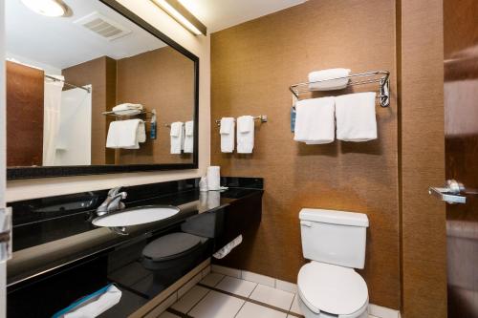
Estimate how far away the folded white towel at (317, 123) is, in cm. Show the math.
Edges: (314, 98), (314, 144)
Physical span ≈ 32.4 cm
Span in pixels = 144 − 98 = 46 px
Focal length ≈ 210 px
Depth = focal length × physical span / span in pixels = 210 × 32.4 / 46 = 147.9 cm
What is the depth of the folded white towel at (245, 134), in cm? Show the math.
Edges: (245, 115), (245, 154)
Physical span ≈ 32.8 cm
Span in pixels = 154 − 115 = 39 px
Depth = focal length × physical span / span in pixels = 210 × 32.8 / 39 = 176.6 cm
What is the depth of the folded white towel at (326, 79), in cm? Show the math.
Edges: (307, 76), (350, 72)
Physical span ≈ 29.6 cm
Span in pixels = √((350 − 307)² + (76 − 72)²) = 43 px
Depth = focal length × physical span / span in pixels = 210 × 29.6 / 43 = 144.6 cm
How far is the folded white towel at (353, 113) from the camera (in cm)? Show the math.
Edges: (356, 92), (356, 142)
Physical span ≈ 32.0 cm
Span in pixels = 142 − 92 = 50 px
Depth = focal length × physical span / span in pixels = 210 × 32.0 / 50 = 134.4 cm
